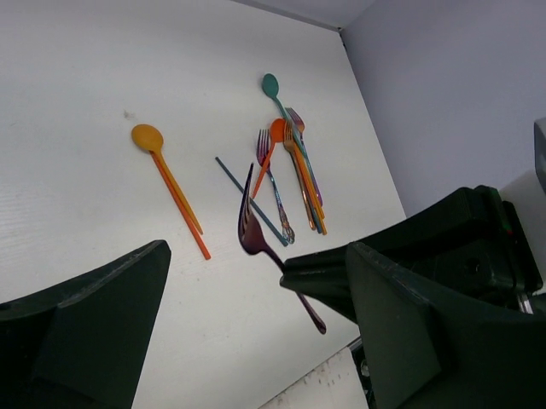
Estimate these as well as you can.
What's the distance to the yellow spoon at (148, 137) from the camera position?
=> ~0.459 m
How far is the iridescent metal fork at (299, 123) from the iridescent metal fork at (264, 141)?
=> ~0.102 m
